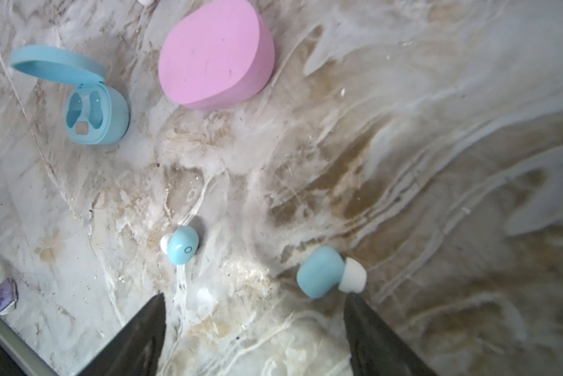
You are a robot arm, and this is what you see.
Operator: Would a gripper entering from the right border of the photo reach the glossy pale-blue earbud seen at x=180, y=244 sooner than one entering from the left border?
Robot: No.
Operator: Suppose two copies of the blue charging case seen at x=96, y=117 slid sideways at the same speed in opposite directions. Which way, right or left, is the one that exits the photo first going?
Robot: Left.
